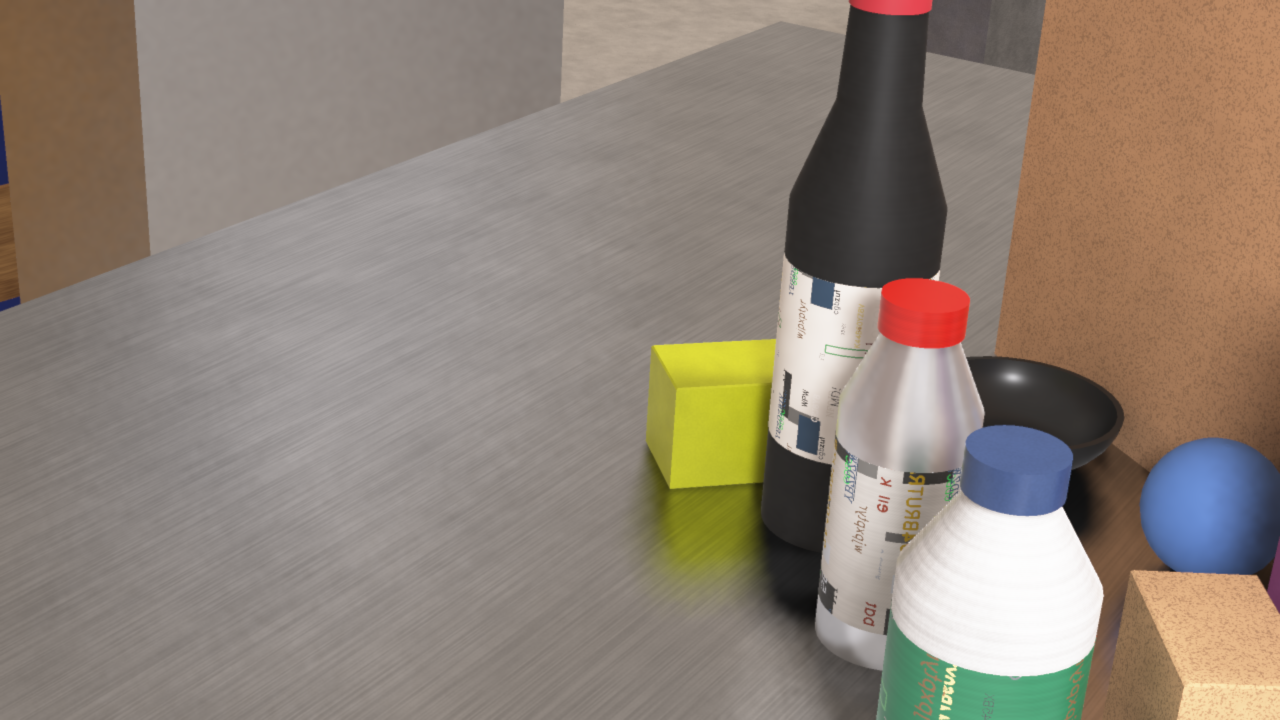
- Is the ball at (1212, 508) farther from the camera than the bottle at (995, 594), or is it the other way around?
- The ball, it's more distant.
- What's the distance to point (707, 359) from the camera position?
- Approximately 78.0 cm.
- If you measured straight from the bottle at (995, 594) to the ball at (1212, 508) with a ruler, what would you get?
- Just about 21.8 cm.
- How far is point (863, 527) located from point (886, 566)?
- Around 1.6 cm, point to point.
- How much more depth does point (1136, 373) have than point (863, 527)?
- Approximately 17.0 cm.
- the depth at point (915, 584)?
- It's about 52.5 cm away.
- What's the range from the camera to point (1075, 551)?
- It's about 52.2 cm away.
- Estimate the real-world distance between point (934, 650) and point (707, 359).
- About 27.7 cm.
